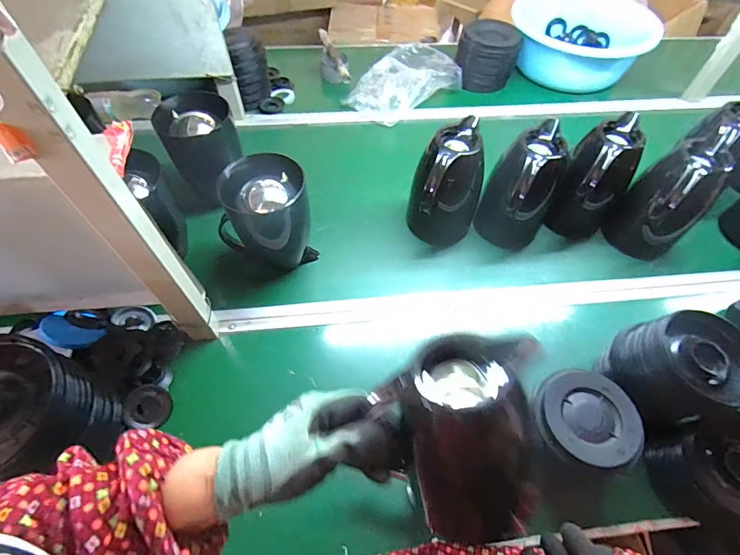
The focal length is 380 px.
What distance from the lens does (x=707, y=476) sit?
472 mm

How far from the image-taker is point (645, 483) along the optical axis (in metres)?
0.506

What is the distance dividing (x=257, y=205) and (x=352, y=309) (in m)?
0.233

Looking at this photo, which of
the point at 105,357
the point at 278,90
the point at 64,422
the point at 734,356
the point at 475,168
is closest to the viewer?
the point at 64,422

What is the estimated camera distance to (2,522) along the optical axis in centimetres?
25.1

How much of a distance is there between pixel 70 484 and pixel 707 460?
670 millimetres

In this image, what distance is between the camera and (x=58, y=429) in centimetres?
41.4

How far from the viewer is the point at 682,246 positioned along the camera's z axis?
0.902 meters

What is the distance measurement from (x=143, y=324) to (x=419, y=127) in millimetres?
769

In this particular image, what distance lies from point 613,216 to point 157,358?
85.5cm

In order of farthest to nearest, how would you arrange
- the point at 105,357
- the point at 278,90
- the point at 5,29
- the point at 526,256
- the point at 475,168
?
the point at 278,90 > the point at 526,256 > the point at 475,168 > the point at 105,357 > the point at 5,29

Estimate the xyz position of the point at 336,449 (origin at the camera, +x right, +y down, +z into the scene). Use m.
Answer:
(-0.025, 0.129, 0.288)

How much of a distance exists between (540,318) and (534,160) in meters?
0.285

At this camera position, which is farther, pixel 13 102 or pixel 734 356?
pixel 734 356

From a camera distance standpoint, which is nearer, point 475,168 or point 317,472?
point 317,472

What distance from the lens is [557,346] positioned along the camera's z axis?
65.6cm

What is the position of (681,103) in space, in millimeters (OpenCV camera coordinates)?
(864, -483, 1065)

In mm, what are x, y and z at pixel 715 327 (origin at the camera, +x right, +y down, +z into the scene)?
(453, 66, 504)

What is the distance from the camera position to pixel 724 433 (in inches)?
18.95

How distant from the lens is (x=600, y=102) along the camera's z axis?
1.083 meters

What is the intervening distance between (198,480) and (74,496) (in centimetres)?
8.1

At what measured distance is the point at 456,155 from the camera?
59.6cm

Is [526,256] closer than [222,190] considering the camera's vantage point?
No
